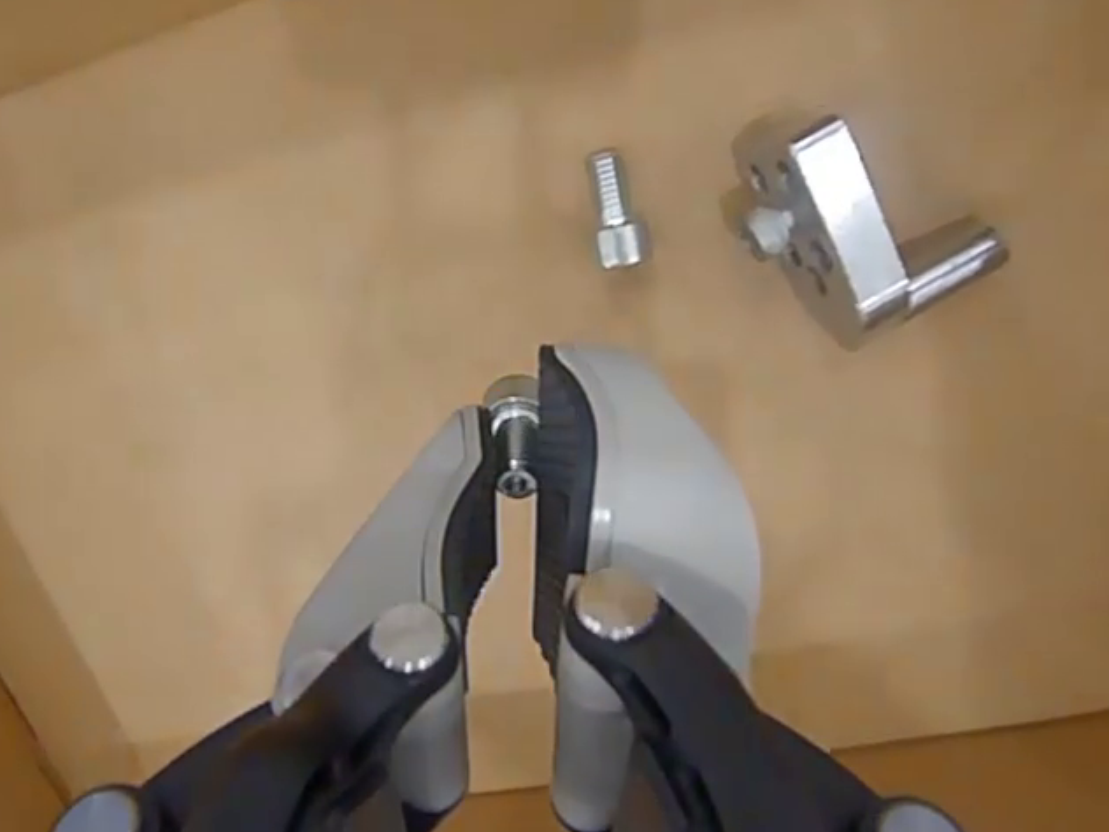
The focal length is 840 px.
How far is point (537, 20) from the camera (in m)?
0.155
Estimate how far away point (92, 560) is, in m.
0.210
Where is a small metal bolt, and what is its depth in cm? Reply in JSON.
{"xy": [625, 234], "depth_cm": 15.9}
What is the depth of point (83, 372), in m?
0.191
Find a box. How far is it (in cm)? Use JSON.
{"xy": [16, 35], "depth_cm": 14.6}
